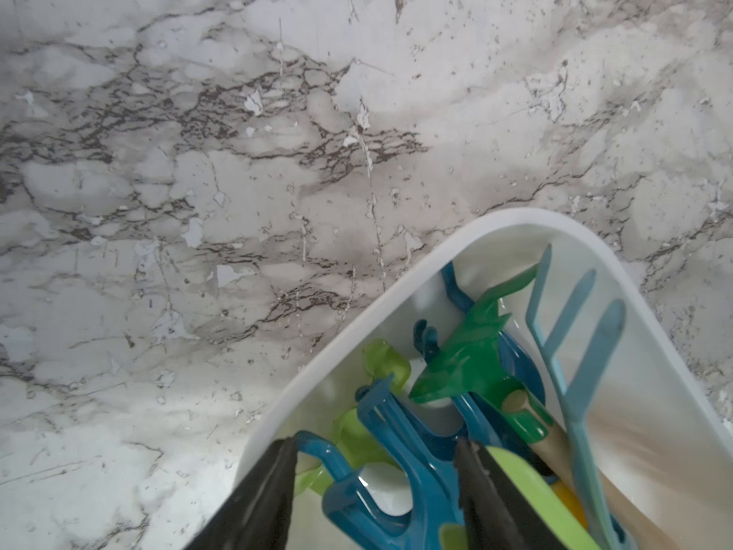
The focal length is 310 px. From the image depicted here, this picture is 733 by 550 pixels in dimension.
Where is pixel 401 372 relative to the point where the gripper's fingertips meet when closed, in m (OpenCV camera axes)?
(0.014, -0.010, 0.045)

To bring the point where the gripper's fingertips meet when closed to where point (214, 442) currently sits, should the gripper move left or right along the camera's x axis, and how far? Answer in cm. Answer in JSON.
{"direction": "left", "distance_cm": 7.4}

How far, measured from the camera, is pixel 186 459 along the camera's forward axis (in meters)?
0.143

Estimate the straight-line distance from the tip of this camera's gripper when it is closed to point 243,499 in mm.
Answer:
40

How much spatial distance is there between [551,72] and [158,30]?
211 mm

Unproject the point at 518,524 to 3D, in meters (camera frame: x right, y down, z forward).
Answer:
(0.030, 0.046, 0.059)

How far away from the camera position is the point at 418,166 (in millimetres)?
168

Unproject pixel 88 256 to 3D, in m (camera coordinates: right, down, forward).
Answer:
(-0.122, -0.008, 0.138)

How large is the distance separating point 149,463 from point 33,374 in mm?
60

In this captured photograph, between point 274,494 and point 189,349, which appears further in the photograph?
point 189,349

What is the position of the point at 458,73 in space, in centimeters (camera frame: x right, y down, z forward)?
(5.2, -10.6, 17.4)

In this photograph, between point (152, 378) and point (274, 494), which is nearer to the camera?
point (274, 494)

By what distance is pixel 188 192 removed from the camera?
14.7 cm

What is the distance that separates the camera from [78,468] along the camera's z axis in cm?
13.5

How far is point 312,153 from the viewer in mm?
158

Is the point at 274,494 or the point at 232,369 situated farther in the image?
the point at 232,369

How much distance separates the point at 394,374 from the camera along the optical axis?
0.450 feet

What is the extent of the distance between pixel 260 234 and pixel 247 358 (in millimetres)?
57

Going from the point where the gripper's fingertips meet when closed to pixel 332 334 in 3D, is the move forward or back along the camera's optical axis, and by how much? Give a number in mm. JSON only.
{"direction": "forward", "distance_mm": 63}

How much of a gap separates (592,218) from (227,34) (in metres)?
0.224

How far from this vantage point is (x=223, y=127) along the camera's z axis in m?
0.150

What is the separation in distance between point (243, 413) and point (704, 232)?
12.22 inches

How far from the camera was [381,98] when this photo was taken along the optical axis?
0.165 meters

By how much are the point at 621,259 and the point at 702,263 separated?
0.070m

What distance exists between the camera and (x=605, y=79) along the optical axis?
19.2cm
